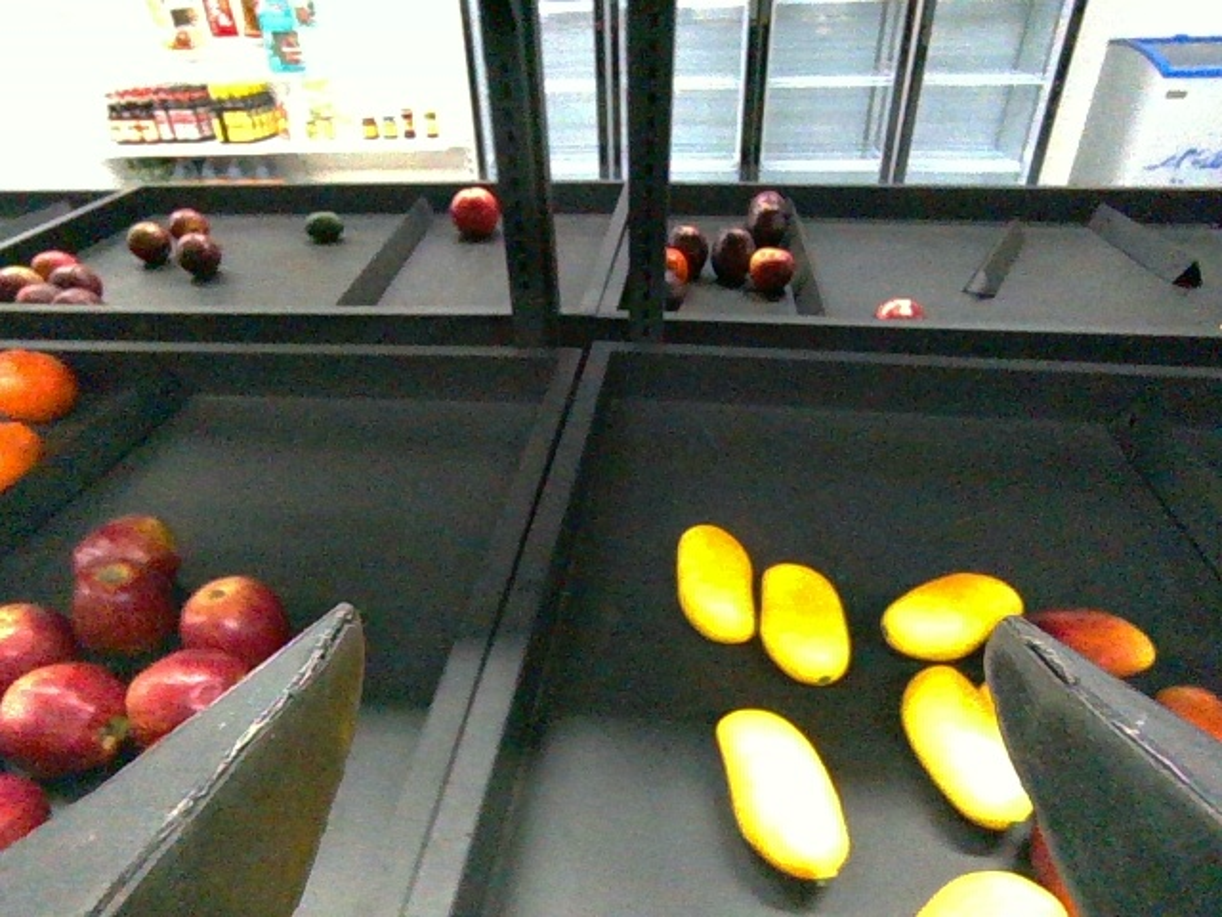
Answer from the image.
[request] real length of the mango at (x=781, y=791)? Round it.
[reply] 4 inches
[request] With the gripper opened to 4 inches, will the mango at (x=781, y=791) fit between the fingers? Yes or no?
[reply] yes
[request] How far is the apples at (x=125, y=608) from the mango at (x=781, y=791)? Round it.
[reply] 20 inches
